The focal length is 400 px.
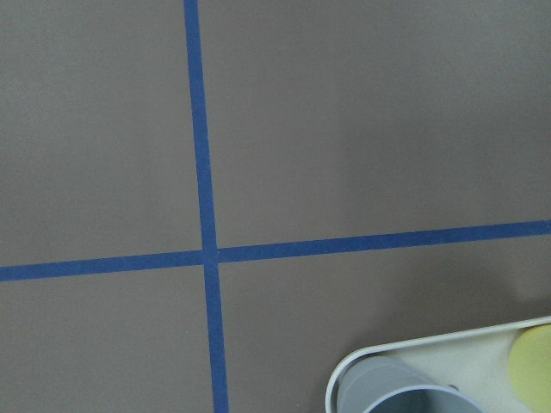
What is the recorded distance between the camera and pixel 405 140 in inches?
10.71

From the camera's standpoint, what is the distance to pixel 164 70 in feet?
0.90

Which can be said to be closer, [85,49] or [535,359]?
[535,359]

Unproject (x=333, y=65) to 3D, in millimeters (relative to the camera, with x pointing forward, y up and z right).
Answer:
(275, 98, 40)

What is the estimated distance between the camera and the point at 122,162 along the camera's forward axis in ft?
0.88

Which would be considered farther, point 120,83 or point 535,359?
point 120,83

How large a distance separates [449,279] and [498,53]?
16.0 cm

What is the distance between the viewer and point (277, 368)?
260 mm

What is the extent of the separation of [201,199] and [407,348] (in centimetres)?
16.6

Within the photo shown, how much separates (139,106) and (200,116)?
4.1cm

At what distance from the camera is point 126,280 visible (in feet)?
0.86

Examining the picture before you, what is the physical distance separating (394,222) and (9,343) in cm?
26.6

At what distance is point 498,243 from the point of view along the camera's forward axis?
267 mm

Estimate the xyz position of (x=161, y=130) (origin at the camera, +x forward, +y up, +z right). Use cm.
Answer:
(27.1, 5.3, -7.7)

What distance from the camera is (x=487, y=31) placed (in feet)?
0.91

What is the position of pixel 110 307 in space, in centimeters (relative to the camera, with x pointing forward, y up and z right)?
(26.2, -6.5, -10.8)

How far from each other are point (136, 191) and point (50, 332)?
10.7 cm

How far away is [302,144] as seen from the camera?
0.27m

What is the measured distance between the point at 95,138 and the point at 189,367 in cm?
16.4

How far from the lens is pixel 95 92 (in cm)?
27.2
